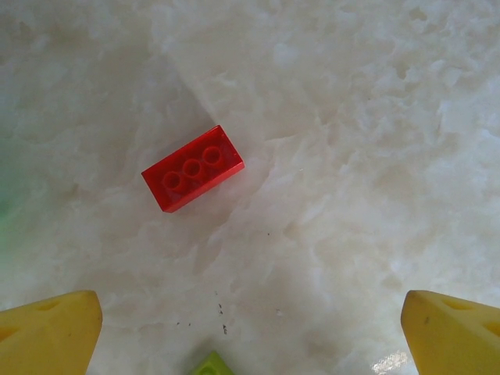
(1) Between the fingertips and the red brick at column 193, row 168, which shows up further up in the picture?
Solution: The red brick at column 193, row 168.
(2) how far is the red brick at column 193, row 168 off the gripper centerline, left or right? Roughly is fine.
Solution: 4 cm left.
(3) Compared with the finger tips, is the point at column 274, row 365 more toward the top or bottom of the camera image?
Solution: Bottom.
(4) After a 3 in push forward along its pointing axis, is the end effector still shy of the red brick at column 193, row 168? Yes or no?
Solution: Yes.
